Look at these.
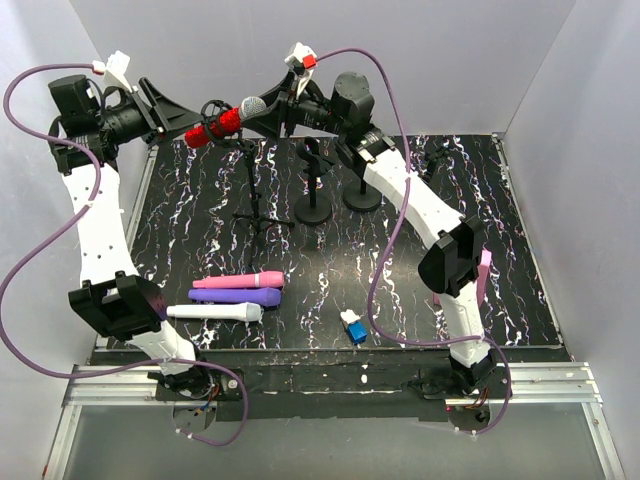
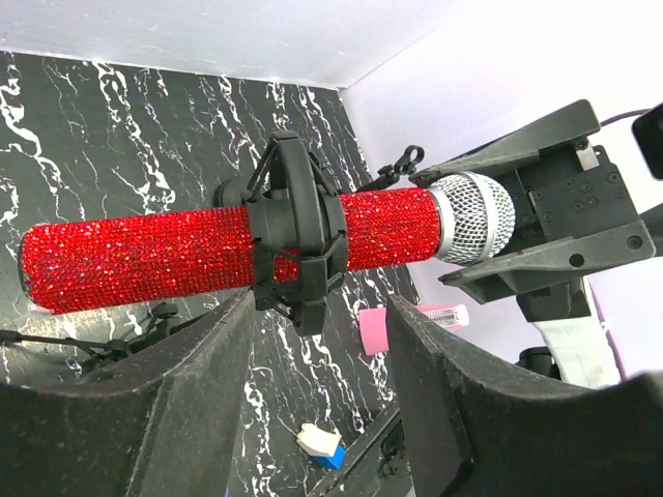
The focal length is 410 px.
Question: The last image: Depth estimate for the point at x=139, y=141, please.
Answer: 57.4 cm

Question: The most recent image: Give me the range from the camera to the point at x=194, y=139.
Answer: 64.8 cm

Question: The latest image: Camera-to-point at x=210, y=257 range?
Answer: 16.7 cm

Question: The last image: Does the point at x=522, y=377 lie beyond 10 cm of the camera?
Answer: No

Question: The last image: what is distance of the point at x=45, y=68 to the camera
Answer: 50.5 cm

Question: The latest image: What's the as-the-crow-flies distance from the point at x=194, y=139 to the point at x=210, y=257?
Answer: 53.9 cm

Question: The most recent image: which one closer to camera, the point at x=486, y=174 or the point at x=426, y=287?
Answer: The point at x=486, y=174

